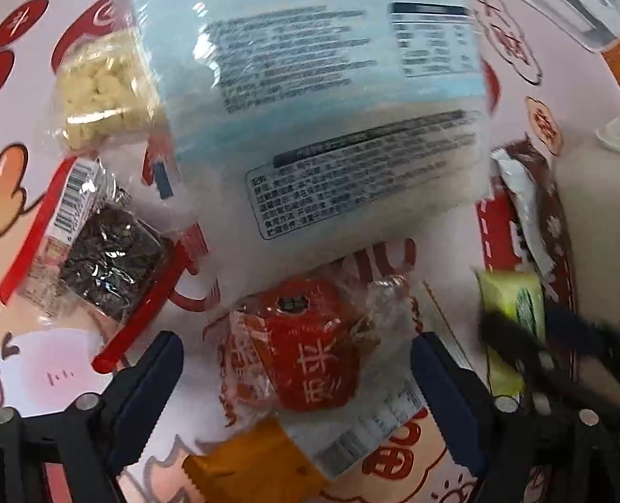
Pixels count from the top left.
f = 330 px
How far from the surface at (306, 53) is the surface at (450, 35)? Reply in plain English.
It's about 6.4 cm.
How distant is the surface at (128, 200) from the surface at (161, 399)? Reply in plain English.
Somewhere around 8.5 cm.
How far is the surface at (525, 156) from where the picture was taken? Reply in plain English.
Maybe 16.4 cm.
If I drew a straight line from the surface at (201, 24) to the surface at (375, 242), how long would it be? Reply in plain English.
Somewhere around 10.4 cm.
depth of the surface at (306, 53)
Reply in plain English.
Roughly 9.0 cm from the viewpoint.
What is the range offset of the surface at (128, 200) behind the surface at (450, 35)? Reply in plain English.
Roughly 2.4 cm.
